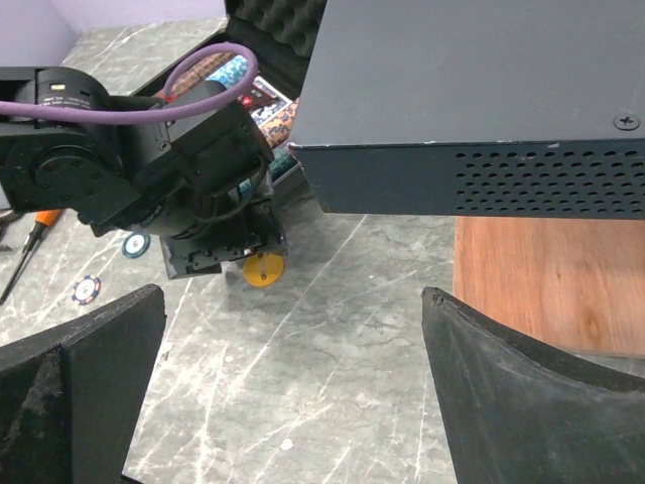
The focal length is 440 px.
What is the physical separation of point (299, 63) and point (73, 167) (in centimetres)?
39.4

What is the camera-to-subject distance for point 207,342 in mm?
470

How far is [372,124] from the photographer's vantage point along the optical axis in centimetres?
14.5

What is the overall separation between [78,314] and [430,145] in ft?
1.755

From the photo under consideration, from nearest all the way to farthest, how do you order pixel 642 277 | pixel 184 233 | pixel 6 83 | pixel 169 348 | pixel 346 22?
pixel 346 22 → pixel 6 83 → pixel 184 233 → pixel 642 277 → pixel 169 348

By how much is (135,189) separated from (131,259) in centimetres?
31.2

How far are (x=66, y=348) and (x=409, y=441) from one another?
1.147 ft

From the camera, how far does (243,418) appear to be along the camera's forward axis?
421 millimetres

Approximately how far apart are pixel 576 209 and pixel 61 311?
58.1 centimetres

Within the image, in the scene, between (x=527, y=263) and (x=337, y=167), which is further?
(x=527, y=263)

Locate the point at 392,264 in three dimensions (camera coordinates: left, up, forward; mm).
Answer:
(-73, -24, 460)

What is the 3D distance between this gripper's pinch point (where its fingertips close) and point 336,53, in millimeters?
92

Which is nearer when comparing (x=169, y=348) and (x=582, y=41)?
(x=582, y=41)

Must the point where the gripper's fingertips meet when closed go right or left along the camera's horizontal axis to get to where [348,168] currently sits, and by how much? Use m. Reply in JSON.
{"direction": "right", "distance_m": 0.020}

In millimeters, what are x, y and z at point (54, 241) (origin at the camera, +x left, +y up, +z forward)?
(381, 1, 606)

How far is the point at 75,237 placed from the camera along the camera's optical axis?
0.599 meters

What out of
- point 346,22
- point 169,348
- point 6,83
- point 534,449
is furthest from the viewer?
point 169,348

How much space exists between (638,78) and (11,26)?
1000 mm

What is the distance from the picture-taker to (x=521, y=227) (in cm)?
43.2

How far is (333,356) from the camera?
0.429m

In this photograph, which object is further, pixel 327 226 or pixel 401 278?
pixel 327 226

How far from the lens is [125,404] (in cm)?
11.6

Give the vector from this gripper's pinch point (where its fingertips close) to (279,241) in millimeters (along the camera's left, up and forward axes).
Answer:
(29, 19, 258)

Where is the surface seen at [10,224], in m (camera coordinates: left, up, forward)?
(0.478, 0.027, 0.648)

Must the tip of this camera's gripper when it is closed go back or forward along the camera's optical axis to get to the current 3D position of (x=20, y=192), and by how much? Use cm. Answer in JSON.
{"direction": "forward", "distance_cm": 9.5}

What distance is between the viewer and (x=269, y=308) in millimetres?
471

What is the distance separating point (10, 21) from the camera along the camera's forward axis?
0.778m
